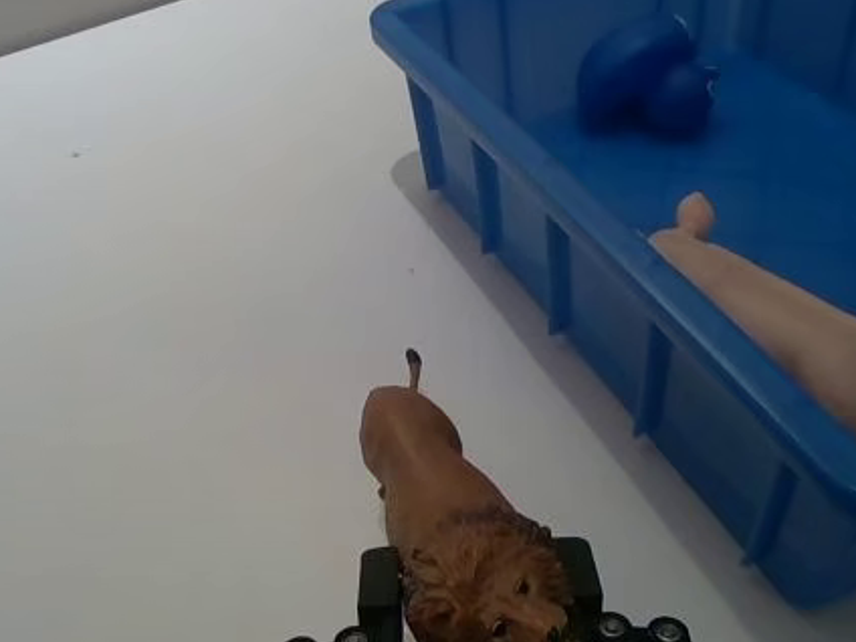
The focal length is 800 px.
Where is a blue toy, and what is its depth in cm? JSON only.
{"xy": [645, 73], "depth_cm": 29.6}
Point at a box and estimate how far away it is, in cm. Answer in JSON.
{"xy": [594, 299], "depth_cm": 21.7}
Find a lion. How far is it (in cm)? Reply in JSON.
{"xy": [461, 529], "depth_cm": 15.9}
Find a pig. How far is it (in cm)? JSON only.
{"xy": [794, 330], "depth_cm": 17.8}
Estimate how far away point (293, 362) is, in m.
0.255
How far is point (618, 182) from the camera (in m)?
0.291
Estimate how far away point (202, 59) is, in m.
0.407
